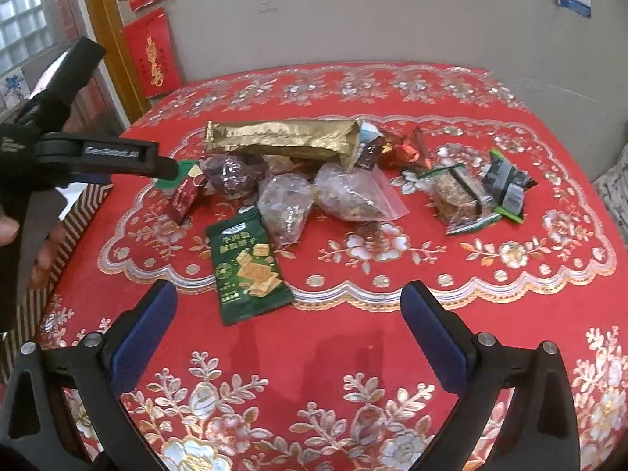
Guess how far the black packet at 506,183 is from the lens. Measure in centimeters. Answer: approx. 18.6 cm
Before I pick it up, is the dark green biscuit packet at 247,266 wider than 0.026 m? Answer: yes
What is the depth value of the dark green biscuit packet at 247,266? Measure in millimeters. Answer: approx. 197 mm
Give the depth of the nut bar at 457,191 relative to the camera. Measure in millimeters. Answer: approx. 196 mm
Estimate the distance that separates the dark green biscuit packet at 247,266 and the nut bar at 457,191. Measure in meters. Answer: approx. 0.183 m
